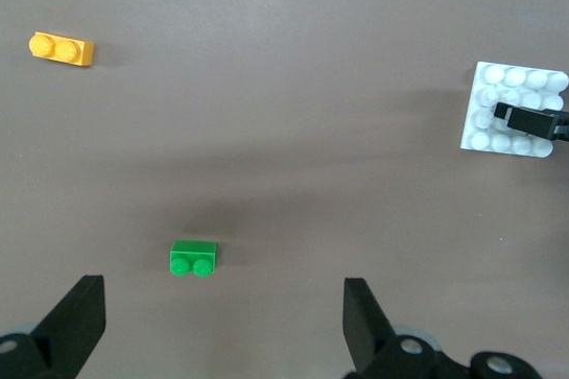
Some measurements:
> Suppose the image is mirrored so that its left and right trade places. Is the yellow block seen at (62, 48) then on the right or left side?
Right.
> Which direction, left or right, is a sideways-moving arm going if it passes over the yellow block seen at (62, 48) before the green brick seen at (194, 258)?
Right.
